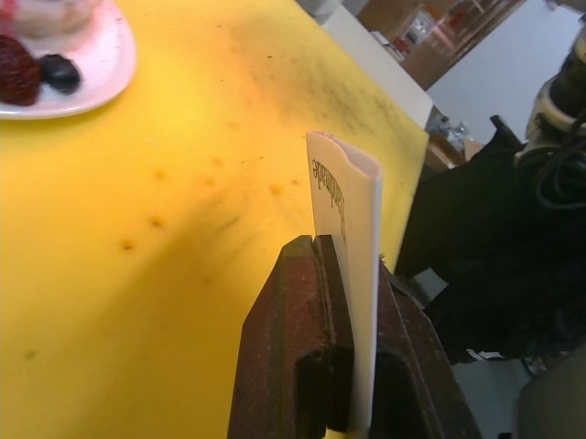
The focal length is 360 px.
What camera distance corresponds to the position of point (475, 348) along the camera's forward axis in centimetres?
81.5

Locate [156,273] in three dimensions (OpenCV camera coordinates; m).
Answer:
(-0.048, 0.017, 0.126)

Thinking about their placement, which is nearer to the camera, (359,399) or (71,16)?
(359,399)

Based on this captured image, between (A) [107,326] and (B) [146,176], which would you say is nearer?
(A) [107,326]

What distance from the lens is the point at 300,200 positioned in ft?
0.651

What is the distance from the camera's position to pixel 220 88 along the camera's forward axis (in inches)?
8.16

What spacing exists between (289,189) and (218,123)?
0.052 metres

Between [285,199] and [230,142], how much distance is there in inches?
1.63

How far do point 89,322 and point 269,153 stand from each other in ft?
0.420

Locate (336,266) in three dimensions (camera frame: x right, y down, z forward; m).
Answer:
(0.009, 0.009, 0.072)

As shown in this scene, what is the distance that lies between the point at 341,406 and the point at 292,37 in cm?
31.6

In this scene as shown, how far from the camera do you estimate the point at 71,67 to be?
0.127 meters

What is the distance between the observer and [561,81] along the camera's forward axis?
0.261 metres

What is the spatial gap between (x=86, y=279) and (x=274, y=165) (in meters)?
0.114

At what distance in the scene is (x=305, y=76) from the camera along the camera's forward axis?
11.30 inches

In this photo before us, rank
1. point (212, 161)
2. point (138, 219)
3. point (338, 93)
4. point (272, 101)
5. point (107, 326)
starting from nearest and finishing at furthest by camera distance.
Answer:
point (107, 326), point (138, 219), point (212, 161), point (272, 101), point (338, 93)

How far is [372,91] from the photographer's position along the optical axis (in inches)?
14.40

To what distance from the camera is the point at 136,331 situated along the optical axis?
0.112 meters

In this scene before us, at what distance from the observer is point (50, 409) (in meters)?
0.091

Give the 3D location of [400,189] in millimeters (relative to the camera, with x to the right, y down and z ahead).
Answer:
(86, -27, 287)

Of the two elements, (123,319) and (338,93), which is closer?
(123,319)

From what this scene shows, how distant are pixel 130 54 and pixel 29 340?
12.6 centimetres

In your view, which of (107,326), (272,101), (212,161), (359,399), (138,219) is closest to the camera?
(359,399)
